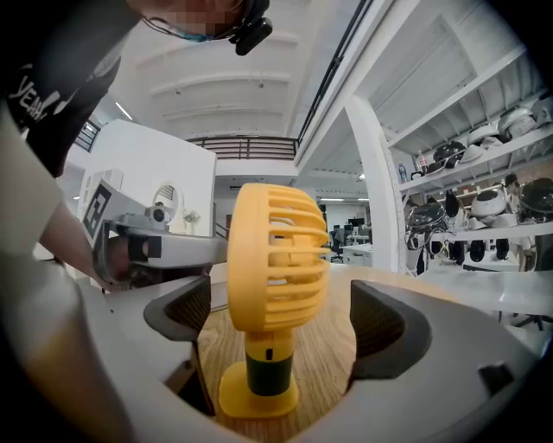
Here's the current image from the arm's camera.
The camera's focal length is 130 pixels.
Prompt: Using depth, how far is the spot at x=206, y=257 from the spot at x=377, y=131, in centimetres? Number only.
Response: 172.9

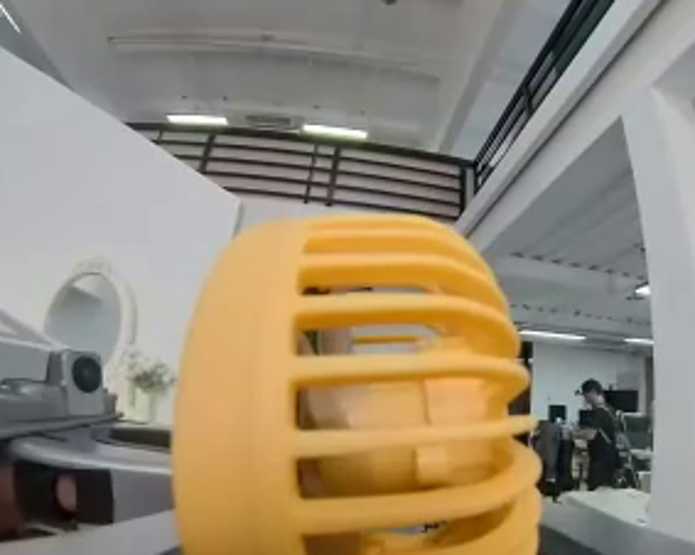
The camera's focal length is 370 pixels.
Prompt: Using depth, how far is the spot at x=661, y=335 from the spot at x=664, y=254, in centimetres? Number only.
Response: 29.6

